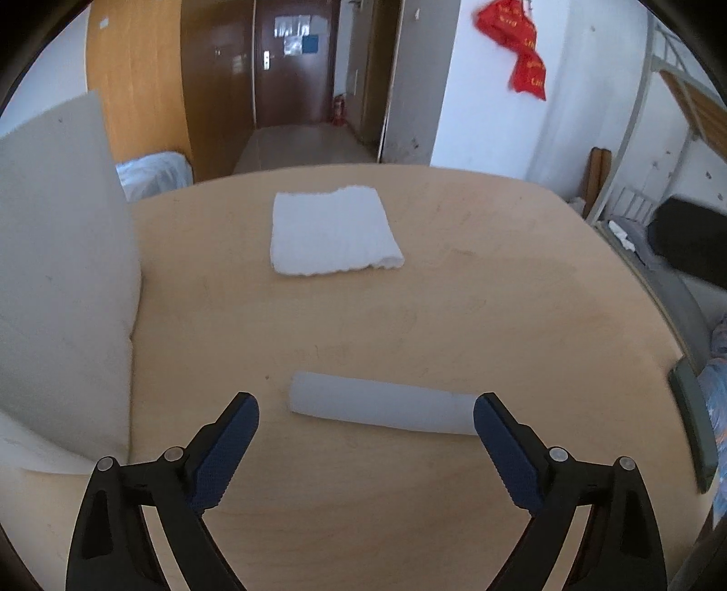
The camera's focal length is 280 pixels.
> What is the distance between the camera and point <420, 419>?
0.129 meters
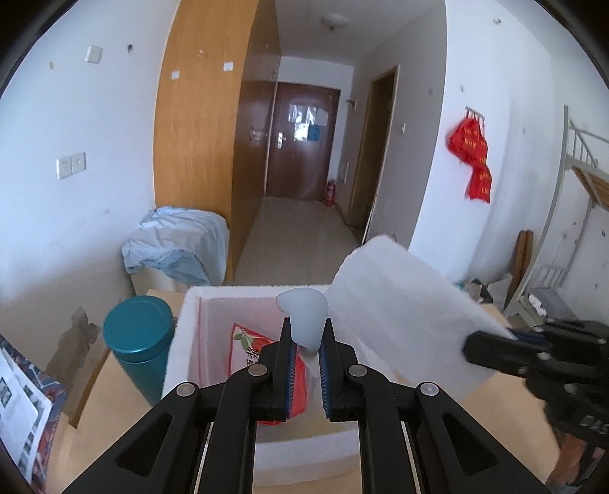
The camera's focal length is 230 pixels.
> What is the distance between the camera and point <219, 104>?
1.102 meters
